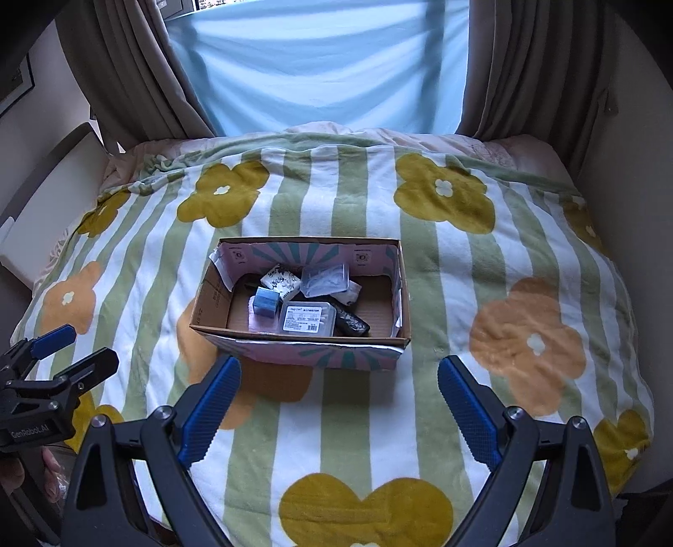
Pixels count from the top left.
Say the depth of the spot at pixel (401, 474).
28.3 cm.
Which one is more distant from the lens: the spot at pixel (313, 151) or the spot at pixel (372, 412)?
The spot at pixel (313, 151).
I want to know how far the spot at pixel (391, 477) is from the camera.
28.2 cm.
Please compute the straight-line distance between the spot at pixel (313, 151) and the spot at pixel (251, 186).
18.8 cm.
